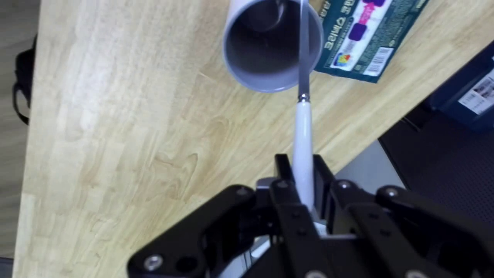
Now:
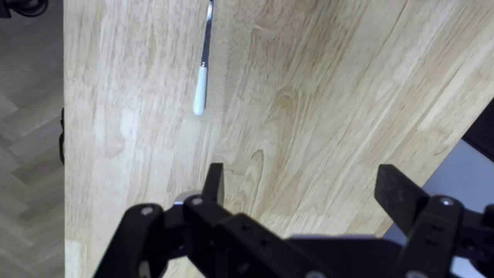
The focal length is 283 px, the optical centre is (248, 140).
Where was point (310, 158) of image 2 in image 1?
[234, 164]
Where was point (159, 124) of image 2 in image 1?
[114, 124]
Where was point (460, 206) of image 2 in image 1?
on the gripper
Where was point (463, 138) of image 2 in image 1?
[380, 139]
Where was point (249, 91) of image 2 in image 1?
[190, 114]
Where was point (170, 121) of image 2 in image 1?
[124, 124]
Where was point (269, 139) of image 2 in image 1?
[203, 147]
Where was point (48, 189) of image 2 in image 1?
out of view
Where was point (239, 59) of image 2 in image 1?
[185, 92]
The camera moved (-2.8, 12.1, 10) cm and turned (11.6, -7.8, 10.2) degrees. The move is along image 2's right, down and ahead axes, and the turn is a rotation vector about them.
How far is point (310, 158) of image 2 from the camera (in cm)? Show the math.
Match in image 1: (234, 164)
Lens distortion: small
Without the rotation = (234, 164) rotated by (-11.6, 7.8, -10.2) degrees = (283, 222)
Parallax in y = 222 - 158 = 64 px
Pixels from centre = 222 - 140 = 82 px
Depth = (focal length * move down - pixels from centre * move ahead) / parallax = (283 * 12.1 - 82 * 10) / 64 = (3424.3 - 820) / 64 = 2604.3 / 64 = 40.7 cm
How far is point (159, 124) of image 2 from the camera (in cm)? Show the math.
Match in image 1: (114, 124)
Lens distortion: small
Without the rotation = (114, 124) rotated by (-11.6, 7.8, -10.2) degrees = (161, 201)
Parallax in y = 201 - 124 = 77 px
Pixels from centre = 201 - 140 = 61 px
Depth = (focal length * move down - pixels from centre * move ahead) / parallax = (283 * 12.1 - 61 * 10) / 77 = (3424.3 - 610) / 77 = 2814.3 / 77 = 36.5 cm
